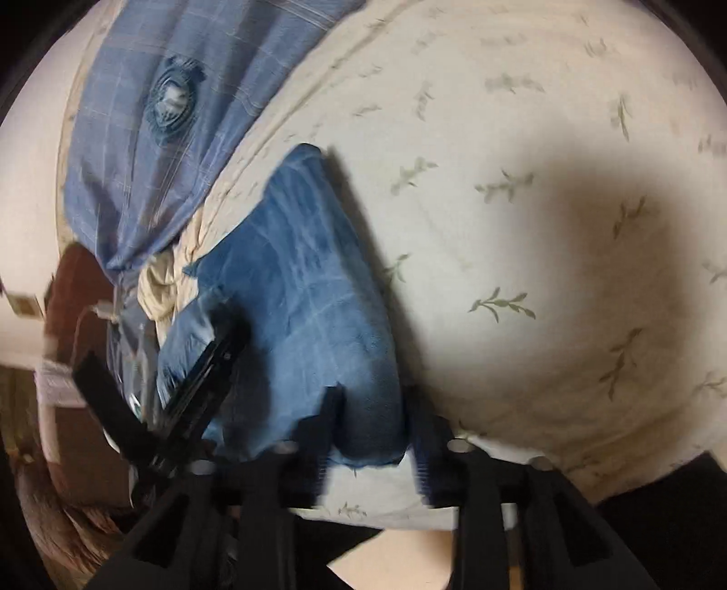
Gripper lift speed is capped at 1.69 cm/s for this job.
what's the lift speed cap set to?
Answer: The lift speed cap is 1.69 cm/s.
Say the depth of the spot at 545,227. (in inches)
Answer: 3
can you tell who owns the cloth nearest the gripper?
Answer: No, the photo doesn't show who owns it.
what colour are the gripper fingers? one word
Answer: Black
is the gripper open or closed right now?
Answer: Open, at least partly
